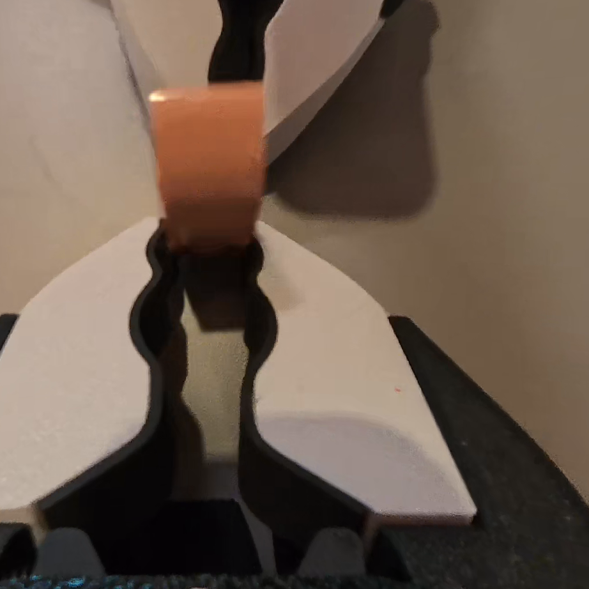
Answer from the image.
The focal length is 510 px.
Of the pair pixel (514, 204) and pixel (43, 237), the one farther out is pixel (514, 204).
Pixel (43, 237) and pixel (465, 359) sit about 12.1 cm from each other.
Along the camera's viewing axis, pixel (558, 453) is 15.1 cm out.
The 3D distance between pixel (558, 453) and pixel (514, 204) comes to 6.9 cm.
